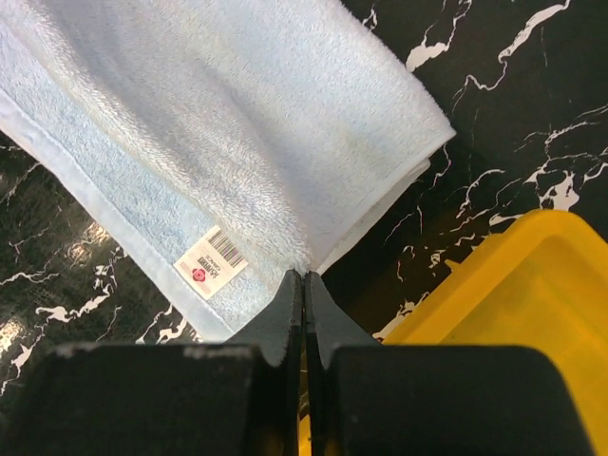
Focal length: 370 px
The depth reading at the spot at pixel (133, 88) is 0.18 m.
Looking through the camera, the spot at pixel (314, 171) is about 0.20 m away.
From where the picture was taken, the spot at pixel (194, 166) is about 0.17 m away.
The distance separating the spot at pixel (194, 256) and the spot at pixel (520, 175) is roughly 0.21 m.
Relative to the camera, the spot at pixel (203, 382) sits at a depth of 0.03 m.
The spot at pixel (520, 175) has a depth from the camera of 0.23 m.
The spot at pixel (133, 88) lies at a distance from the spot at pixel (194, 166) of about 0.06 m.
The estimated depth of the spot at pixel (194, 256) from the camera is 0.22 m.
